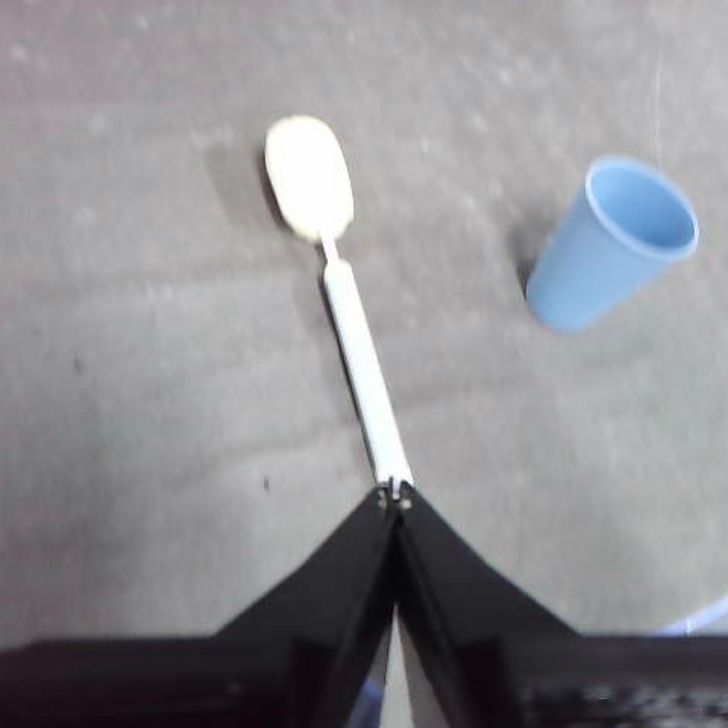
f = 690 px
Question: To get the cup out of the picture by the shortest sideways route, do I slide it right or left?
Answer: right

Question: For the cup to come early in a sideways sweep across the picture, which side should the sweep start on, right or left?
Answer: right

